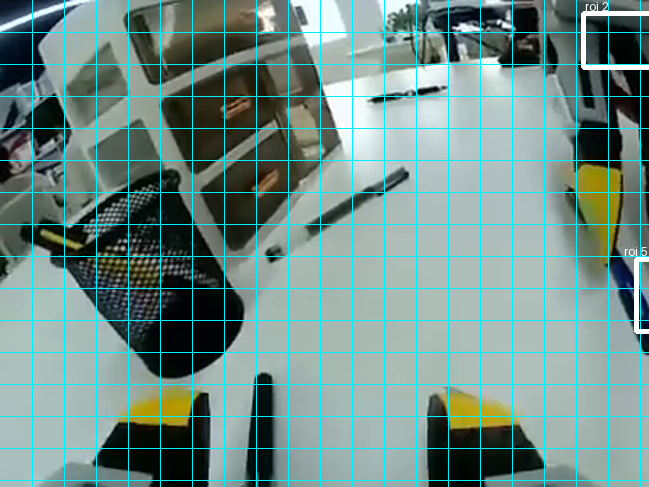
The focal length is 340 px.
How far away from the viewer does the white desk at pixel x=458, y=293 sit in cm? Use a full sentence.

The white desk at pixel x=458, y=293 lies at roughly 17.0 cm from the camera.

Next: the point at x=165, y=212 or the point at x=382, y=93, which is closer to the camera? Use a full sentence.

Between the point at x=165, y=212 and the point at x=382, y=93, the one closer to the camera is the point at x=165, y=212.

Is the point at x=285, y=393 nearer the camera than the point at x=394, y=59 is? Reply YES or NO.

YES.

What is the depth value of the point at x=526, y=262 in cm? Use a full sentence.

The point at x=526, y=262 has a depth from the camera of 16.8 cm.

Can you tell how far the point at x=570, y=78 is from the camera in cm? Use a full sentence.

The camera depth at the point at x=570, y=78 is 12.2 cm.

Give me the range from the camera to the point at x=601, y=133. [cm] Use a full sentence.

The z-distance from the camera to the point at x=601, y=133 is 11.8 cm.

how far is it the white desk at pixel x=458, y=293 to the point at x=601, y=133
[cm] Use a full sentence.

Between the white desk at pixel x=458, y=293 and the point at x=601, y=133, the distance is 11.3 cm.

